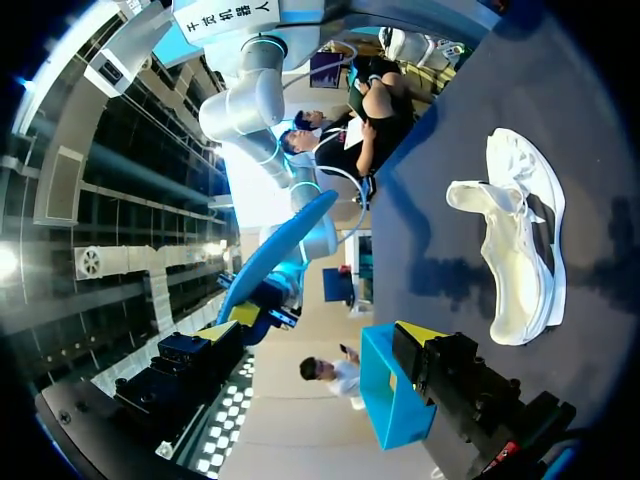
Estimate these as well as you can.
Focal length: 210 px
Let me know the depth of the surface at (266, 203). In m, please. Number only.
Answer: 2.03
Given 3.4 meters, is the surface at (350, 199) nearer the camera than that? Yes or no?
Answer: Yes.
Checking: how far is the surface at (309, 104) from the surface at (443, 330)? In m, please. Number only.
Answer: 2.61
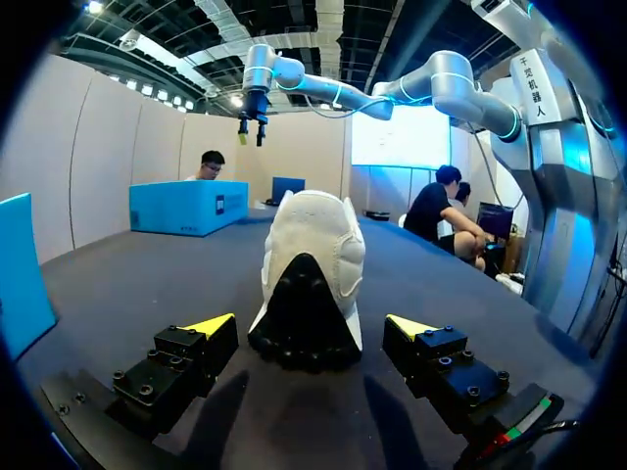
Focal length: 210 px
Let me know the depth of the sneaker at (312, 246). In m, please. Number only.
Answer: 0.12
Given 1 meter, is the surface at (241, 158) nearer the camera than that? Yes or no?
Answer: No.
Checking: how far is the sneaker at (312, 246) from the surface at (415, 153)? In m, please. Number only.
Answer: 1.96
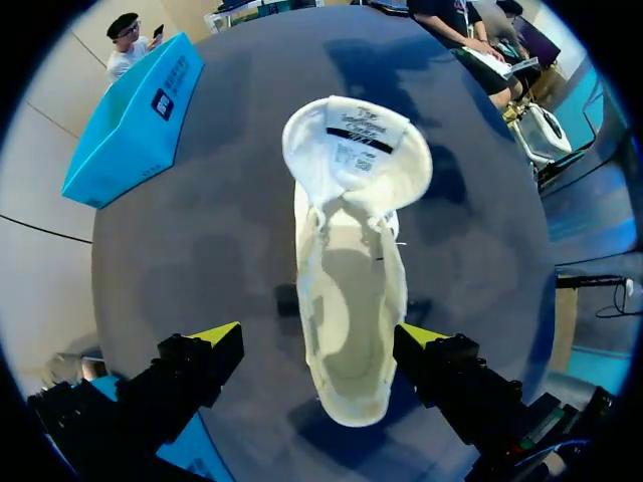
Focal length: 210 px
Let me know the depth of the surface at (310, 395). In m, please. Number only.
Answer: 0.22
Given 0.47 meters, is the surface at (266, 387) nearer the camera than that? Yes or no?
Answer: Yes.
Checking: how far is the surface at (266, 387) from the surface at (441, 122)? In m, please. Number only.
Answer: 0.46
